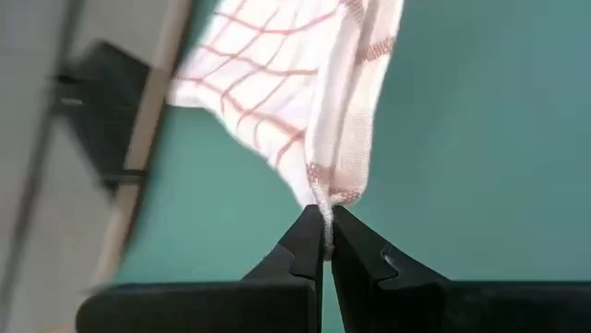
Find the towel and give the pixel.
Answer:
[342, 139]

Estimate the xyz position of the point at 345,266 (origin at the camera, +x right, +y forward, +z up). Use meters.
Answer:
(0.013, 0.079, -0.026)

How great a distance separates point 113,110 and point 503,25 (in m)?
0.816

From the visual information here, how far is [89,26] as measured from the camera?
4.702 feet

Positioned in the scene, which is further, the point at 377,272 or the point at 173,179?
the point at 173,179

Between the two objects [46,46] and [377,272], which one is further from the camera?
[46,46]

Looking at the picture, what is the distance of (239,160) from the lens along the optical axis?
44.9 cm

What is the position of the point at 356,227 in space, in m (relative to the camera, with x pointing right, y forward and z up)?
(0.017, 0.086, -0.016)

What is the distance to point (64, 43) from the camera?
5.110 ft

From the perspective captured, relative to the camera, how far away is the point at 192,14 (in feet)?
1.558

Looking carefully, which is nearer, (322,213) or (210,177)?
(322,213)

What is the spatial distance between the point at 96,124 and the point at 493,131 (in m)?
0.854

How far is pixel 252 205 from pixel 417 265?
38.6 centimetres

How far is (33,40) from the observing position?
5.297 feet

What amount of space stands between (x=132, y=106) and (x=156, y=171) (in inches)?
13.77

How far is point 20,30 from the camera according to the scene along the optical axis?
1.645 m

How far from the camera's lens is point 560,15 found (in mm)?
270

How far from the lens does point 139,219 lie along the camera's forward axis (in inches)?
18.83
